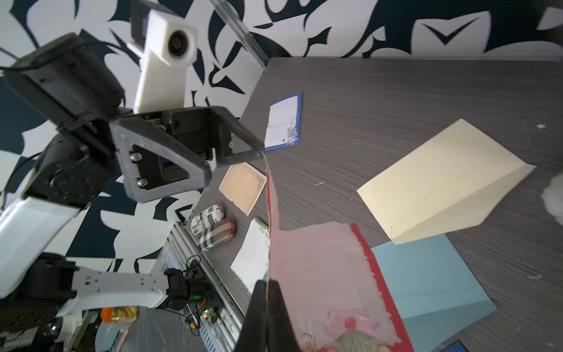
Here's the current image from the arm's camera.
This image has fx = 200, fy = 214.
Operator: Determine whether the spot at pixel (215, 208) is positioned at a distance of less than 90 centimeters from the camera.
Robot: yep
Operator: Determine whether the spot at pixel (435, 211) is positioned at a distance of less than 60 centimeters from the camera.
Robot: yep
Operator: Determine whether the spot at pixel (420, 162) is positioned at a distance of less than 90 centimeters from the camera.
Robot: yep
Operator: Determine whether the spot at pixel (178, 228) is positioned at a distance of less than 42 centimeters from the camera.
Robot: nope
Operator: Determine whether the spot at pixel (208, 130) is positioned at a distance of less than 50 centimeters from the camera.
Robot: yep
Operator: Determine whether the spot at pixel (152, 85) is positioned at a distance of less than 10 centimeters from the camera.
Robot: nope
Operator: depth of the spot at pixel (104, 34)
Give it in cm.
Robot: 49.6 centimeters
